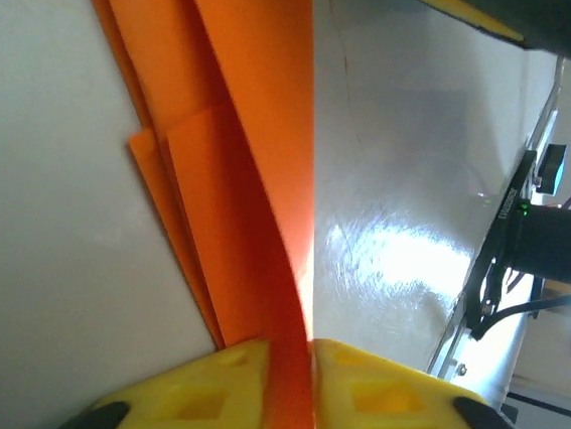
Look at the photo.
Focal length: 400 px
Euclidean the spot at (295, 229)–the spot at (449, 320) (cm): 22.0
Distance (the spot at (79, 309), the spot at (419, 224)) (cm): 15.0
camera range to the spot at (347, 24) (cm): 10.4
